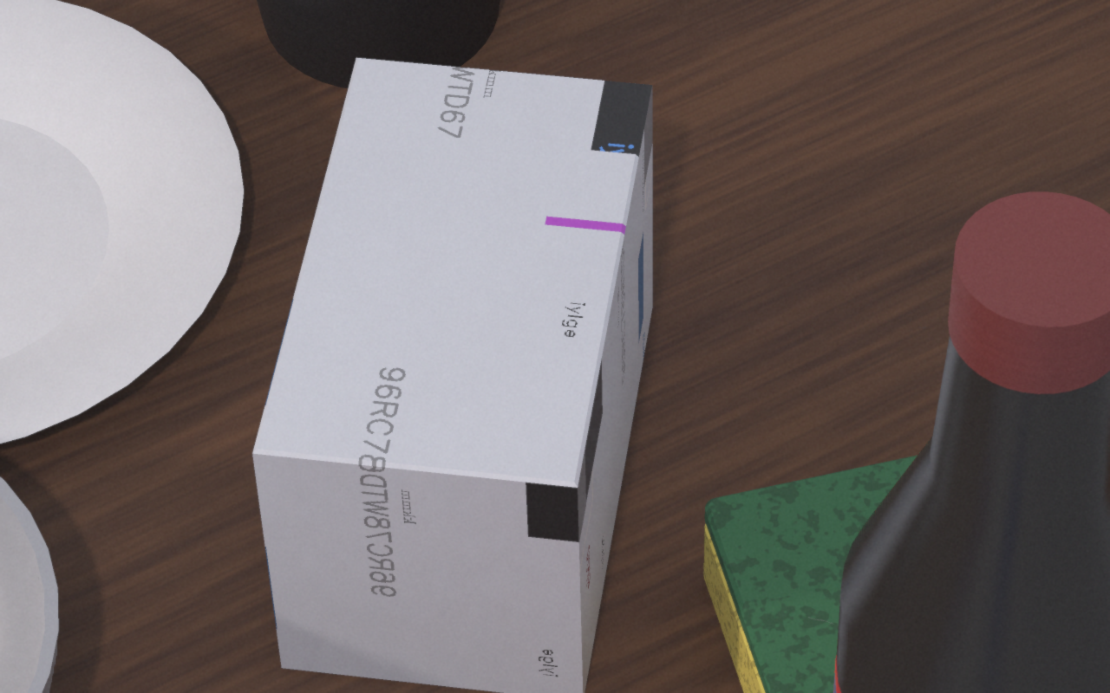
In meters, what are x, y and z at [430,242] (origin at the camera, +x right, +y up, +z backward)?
(-0.028, 0.023, -0.800)

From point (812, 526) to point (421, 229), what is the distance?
0.364 feet

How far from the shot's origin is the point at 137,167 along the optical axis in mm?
915

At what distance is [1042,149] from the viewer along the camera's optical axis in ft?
3.035

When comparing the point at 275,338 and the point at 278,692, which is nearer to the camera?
the point at 278,692

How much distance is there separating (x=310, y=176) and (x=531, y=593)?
17.9 cm

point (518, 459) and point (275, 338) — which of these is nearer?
point (518, 459)

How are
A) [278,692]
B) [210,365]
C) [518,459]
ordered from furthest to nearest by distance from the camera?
[210,365]
[278,692]
[518,459]

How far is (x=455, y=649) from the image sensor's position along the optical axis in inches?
31.75

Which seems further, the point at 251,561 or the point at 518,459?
the point at 251,561

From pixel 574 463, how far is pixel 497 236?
0.068 meters

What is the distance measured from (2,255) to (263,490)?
0.528 feet

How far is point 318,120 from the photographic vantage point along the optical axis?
0.937 meters

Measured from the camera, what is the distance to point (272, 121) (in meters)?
0.937

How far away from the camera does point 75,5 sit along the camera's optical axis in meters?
0.945

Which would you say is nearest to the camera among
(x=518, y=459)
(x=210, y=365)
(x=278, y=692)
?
(x=518, y=459)

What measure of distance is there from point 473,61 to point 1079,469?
36.8 cm

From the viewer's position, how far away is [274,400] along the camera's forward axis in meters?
0.771

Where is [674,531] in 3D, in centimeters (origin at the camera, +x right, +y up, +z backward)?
(2.8, -4.4, -84.7)

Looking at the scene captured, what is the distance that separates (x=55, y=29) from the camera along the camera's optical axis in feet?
3.089

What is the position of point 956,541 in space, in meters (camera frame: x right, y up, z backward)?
(0.070, -0.034, -0.628)

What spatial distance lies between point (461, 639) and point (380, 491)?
53mm

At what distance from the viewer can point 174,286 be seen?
0.883m
